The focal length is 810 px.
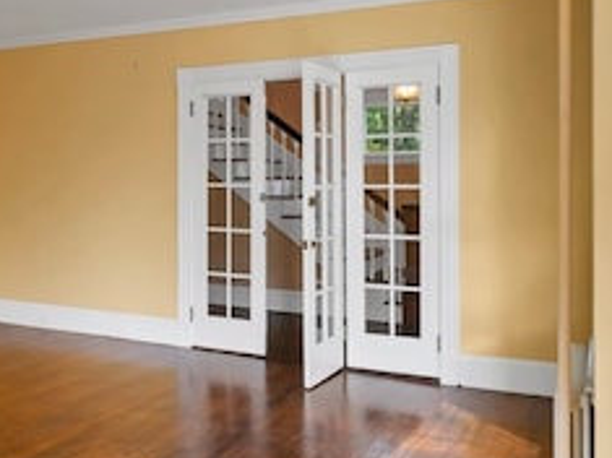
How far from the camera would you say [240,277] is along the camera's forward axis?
615 cm

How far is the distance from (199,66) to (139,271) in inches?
66.7

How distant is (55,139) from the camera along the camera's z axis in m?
6.66

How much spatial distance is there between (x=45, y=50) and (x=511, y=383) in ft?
14.8

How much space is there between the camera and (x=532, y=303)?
17.2ft

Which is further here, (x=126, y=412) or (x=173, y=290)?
(x=173, y=290)

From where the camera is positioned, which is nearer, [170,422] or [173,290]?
[170,422]

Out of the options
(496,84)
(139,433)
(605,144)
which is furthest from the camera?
(496,84)

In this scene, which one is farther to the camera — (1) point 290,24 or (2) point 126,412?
(1) point 290,24

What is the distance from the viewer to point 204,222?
20.3ft

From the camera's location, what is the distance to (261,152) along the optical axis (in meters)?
6.00

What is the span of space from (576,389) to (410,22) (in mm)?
2549

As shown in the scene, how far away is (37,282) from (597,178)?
5364 millimetres

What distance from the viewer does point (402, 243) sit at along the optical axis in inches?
220

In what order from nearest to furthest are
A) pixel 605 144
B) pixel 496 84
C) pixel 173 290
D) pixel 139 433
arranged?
pixel 605 144 → pixel 139 433 → pixel 496 84 → pixel 173 290

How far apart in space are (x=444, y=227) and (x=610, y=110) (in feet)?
9.62

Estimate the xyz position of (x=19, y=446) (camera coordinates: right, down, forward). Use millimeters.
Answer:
(-1415, 1072, 3771)

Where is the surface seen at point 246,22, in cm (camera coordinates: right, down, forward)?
(-47, -152, 599)

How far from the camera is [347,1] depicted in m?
5.62

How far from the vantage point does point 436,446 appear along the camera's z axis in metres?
4.10

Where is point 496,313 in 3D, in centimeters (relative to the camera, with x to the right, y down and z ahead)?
(116, 54, 531)

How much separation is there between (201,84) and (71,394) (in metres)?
2.62

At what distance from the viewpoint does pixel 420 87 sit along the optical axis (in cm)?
547
